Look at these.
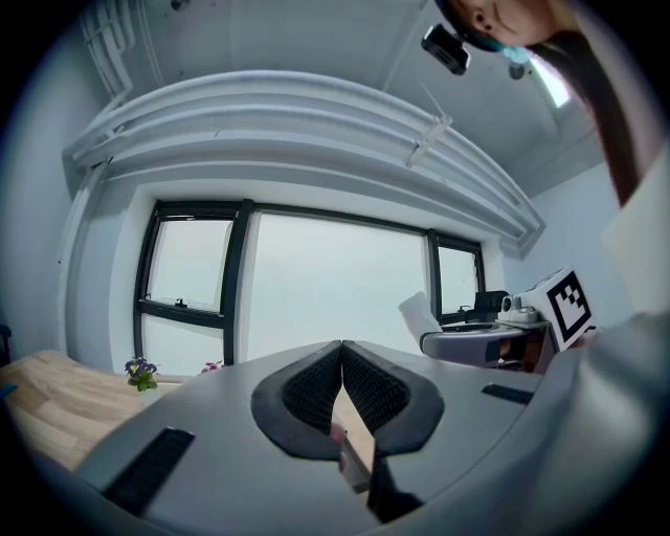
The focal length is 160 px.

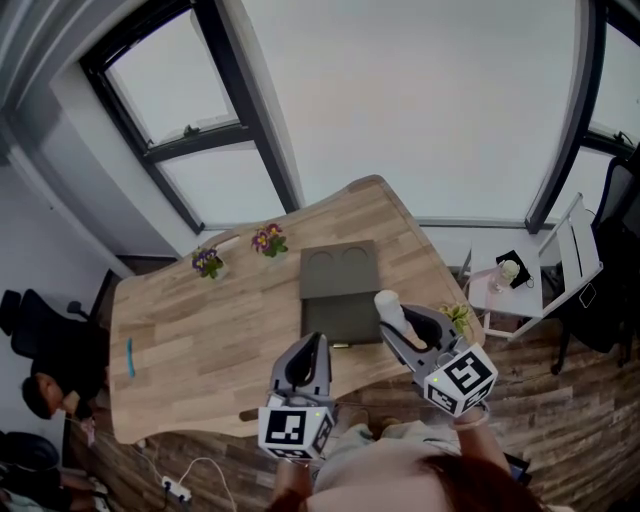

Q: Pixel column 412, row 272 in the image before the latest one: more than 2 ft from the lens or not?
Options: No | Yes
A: Yes
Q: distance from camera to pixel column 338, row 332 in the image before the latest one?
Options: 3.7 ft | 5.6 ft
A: 3.7 ft
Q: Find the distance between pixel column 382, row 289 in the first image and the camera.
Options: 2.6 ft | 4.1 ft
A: 4.1 ft
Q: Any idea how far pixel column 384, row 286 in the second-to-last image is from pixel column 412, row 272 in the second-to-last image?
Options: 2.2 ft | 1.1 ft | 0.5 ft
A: 1.1 ft
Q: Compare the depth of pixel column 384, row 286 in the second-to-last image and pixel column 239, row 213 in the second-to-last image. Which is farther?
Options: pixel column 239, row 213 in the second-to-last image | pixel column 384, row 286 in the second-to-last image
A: pixel column 384, row 286 in the second-to-last image
